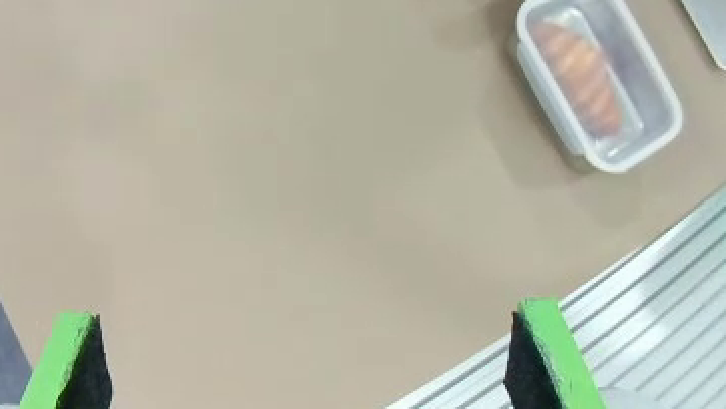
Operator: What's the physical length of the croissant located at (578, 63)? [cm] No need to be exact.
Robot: About 13 centimeters
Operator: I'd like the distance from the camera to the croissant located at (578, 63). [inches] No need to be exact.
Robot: About 28 inches
